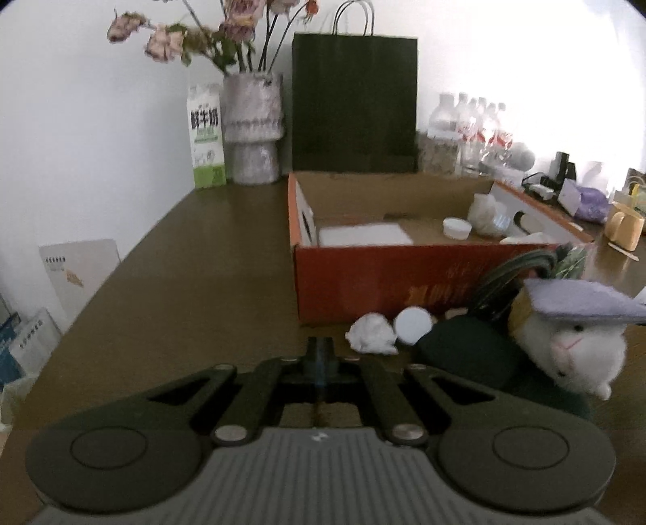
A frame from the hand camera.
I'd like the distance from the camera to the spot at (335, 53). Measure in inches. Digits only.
19.0

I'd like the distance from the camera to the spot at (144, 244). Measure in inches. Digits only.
15.1

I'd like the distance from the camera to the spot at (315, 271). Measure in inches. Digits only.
8.5

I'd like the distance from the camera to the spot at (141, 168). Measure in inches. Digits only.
26.5

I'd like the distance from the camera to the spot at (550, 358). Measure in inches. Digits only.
5.1

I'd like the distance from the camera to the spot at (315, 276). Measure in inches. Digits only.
8.5

